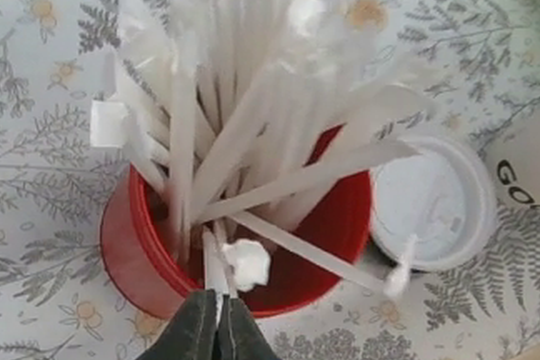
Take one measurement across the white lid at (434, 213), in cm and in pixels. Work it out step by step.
True size ≈ 9.5 cm
Edge pixels: (434, 129), (434, 270)
Size in the image = 270 - 129 = 141 px
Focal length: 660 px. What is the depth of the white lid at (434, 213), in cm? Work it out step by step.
Distance = focal length · true size / size in the image = 660 · 9.5 / 141 = 44.5 cm
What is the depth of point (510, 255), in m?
0.483
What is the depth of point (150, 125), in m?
0.226
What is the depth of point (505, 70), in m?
0.507
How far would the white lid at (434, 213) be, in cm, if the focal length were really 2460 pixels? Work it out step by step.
Distance = focal length · true size / size in the image = 2460 · 9.5 / 141 = 165.7 cm
